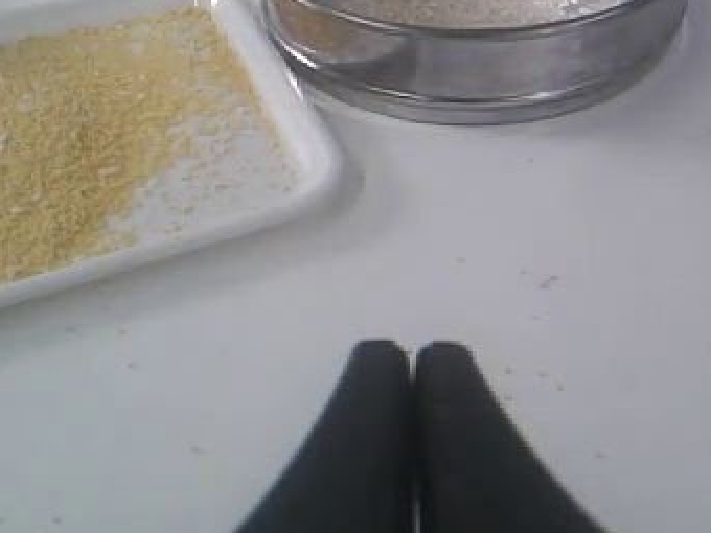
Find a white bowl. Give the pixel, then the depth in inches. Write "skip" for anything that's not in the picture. skip
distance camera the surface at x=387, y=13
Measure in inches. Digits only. 19.5
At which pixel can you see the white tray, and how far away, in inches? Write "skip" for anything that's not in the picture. x=293, y=191, 16.0 inches
